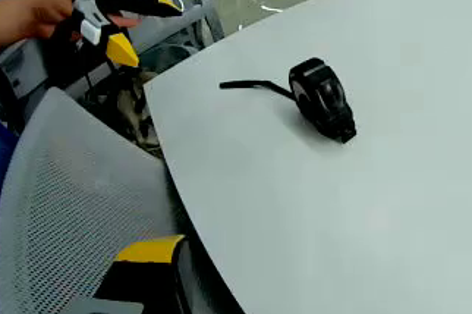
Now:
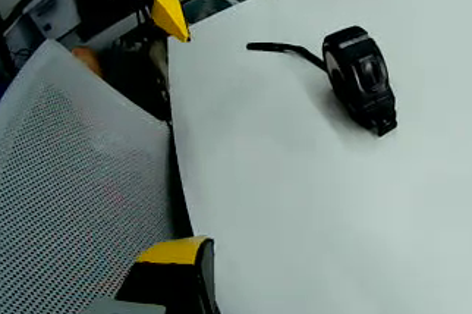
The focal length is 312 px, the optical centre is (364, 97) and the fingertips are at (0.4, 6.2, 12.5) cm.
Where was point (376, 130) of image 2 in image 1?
[340, 138]
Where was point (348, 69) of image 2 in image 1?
[312, 93]
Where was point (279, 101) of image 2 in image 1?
[254, 129]
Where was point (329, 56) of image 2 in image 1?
[295, 84]
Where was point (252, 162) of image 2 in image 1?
[242, 180]
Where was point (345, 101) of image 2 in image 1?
[312, 119]
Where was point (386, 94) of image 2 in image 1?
[344, 109]
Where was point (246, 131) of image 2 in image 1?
[233, 156]
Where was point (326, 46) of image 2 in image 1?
[292, 76]
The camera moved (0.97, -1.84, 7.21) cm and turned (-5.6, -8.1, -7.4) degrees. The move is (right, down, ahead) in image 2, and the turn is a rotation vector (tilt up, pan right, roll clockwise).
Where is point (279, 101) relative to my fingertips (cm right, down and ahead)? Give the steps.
In image 1: (254, 129)
Lens distortion: too large to triangulate
Estimated depth ≈ 36.3 cm
Right of the camera ≈ -10.2 cm
Down from the camera ≈ 0.6 cm
From the fingertips = (right, down, depth) − fingertips = (-10.2, 0.6, 36.3) − (0.4, 6.2, 12.5) = (-10.6, -5.6, 23.8) cm
Would the fingertips close on that exact spot? no
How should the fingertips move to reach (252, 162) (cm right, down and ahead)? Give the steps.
In image 1: (242, 180)
Lens distortion: too large to triangulate
Estimated depth ≈ 30.1 cm
Right of the camera ≈ -11.5 cm
Down from the camera ≈ 6.7 cm
From the fingertips = (right, down, depth) − fingertips = (-11.5, 6.7, 30.1) − (0.4, 6.2, 12.5) = (-11.9, 0.5, 17.6) cm
Would the fingertips close on that exact spot? no
